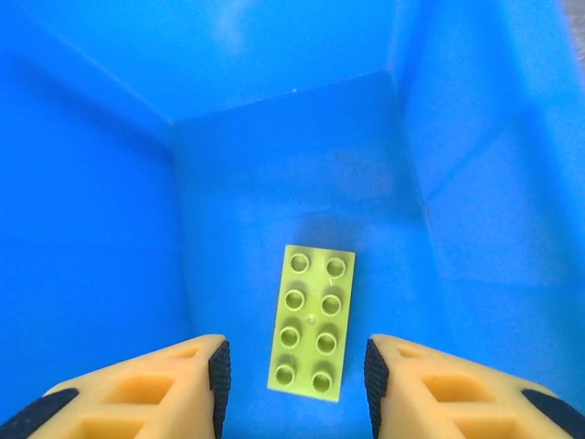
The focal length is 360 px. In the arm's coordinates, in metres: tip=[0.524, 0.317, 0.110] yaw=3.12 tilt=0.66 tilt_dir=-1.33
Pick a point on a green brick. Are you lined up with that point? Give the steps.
Green brick: pixel (309, 337)
Going straight down, the gripper lands at: (327, 322)
Error right in the image ≈ -0.008 m
Error up in the image ≈ -0.007 m
Image right, in the arm's axes = (cos(yaw), sin(yaw)) = (cos(3.12), sin(3.12)) = (-1.000, 0.022)
Image up, in the arm's axes = (-sin(yaw), cos(yaw)) = (-0.022, -1.000)
Move = error right · image right + error up · image up = -0.008 · (-1.000, 0.022) + (-0.007) · (-0.022, -1.000) = (0.008, 0.007) m
Goal = tip + move = (0.524, 0.317) + (0.008, 0.007) = (0.532, 0.324) m
Length of the move = √(0.008² + 0.007²) = 0.011 m
Lined up (within 0.02 m)? 0.011 < 0.02, so yes
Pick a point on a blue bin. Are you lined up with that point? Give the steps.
Blue bin: pixel (187, 137)
Going straight down, the gripper lands at: (327, 322)
Error right in the image ≈ -0.078 m
Error up in the image ≈ 0.097 m
Image right, in the arm's axes = (cos(yaw), sin(yaw)) = (cos(3.12), sin(3.12)) = (-1.000, 0.022)
Image up, in the arm's axes = (-sin(yaw), cos(yaw)) = (-0.022, -1.000)
Move = error right · image right + error up · image up = -0.078 · (-1.000, 0.022) + 0.097 · (-0.022, -1.000) = (0.076, -0.099) m
Goal = tip + move = (0.524, 0.317) + (0.076, -0.099) = (0.600, 0.218) m
Length of the move = √(0.076² + (-0.099)²) = 0.125 m
Lined up (within 0.02 m)? 0.125 ≥ 0.02, so no
